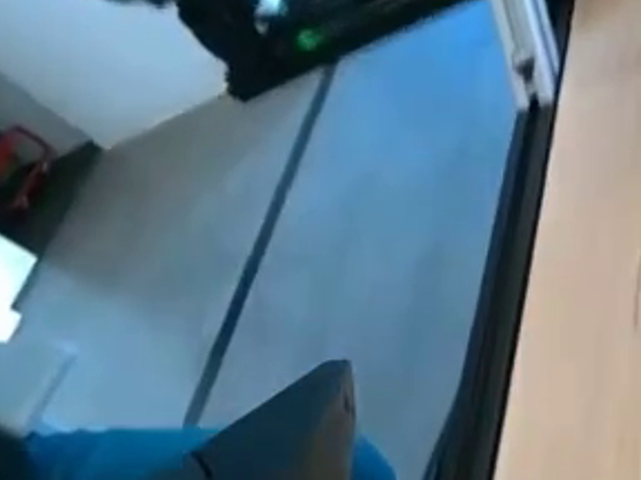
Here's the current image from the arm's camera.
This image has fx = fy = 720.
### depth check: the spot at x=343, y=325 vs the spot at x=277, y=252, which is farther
spot at x=277, y=252

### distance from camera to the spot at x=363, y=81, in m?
2.29

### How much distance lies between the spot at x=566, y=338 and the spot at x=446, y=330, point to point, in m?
1.20

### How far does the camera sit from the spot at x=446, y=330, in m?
1.42

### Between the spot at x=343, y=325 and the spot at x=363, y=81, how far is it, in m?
0.94

